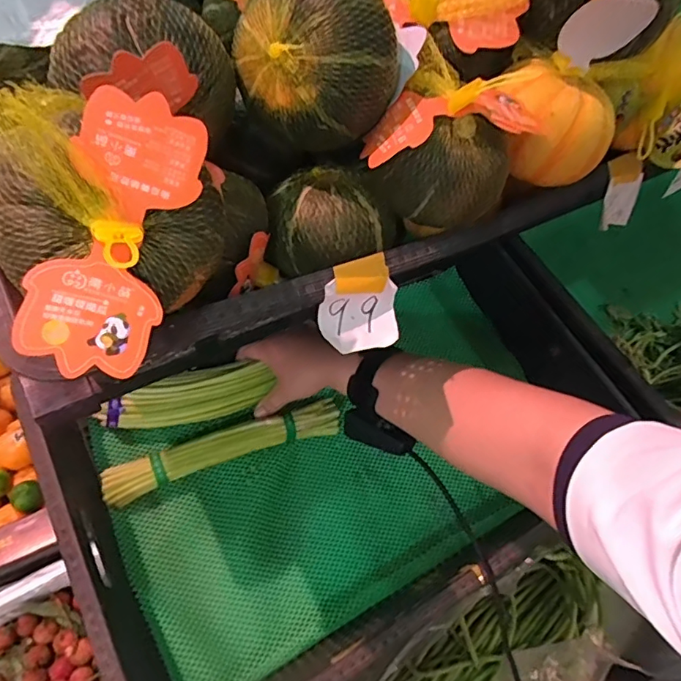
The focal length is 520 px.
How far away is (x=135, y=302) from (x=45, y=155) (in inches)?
2.84

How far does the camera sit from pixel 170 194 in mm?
252

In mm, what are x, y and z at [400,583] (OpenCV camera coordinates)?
(63, 254, 541)

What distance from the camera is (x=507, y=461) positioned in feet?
1.228

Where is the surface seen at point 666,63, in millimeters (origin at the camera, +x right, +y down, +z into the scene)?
(265, -225, 421)

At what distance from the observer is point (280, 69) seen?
1.048 ft

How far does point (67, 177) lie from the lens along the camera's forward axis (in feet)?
0.758

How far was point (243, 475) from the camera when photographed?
57.9 centimetres

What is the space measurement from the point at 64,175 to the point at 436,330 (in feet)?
1.866

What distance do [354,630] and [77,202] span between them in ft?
1.422

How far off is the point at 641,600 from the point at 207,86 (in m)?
0.378

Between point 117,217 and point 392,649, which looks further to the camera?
point 392,649

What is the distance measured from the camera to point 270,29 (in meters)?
0.313

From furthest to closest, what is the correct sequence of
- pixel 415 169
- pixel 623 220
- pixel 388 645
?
pixel 623 220, pixel 388 645, pixel 415 169

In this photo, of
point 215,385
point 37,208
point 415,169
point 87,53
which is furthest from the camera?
point 215,385

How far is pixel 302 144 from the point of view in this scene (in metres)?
0.350

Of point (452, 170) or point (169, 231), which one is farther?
point (452, 170)

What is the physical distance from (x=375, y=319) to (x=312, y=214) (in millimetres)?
86

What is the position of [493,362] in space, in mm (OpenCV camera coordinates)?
(209, 30, 709)

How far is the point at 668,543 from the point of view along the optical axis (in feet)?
0.842

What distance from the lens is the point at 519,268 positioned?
0.694 m

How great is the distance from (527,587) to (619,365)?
33.6cm

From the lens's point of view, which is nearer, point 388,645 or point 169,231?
point 169,231
